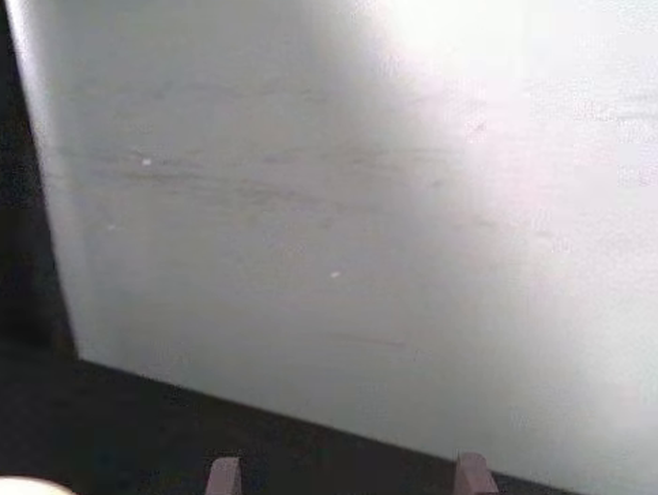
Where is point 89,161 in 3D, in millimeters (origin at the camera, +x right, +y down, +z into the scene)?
(-402, -144, 892)

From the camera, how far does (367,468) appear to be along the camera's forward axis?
15.96 inches

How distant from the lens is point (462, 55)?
63.8 cm

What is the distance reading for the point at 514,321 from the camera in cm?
68.4

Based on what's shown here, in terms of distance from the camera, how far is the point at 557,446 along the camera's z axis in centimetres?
70.2

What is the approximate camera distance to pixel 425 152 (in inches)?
26.66

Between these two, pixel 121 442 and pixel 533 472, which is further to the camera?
pixel 533 472

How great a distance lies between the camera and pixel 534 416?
70.4 centimetres

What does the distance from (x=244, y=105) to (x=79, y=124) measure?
31.9 centimetres

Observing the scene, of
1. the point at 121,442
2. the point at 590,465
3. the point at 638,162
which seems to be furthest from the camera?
the point at 590,465

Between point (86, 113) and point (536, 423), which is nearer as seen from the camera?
point (536, 423)

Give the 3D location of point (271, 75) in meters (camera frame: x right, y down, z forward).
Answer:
(-0.078, -0.231, 0.732)

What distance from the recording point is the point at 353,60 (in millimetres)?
688

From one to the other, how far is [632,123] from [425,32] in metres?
0.251

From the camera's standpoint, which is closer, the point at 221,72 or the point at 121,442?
the point at 121,442

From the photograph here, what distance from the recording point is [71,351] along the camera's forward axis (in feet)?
2.905

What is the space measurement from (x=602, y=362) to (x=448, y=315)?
0.191 metres

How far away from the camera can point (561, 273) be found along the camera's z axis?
649mm

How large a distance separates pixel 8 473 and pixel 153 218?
0.523 meters

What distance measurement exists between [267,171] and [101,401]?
39.5 cm

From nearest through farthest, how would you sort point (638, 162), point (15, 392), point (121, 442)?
point (121, 442)
point (15, 392)
point (638, 162)

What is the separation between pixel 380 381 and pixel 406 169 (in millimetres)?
306

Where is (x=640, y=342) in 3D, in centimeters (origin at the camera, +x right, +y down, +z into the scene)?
(36.7, 11.3, 63.4)
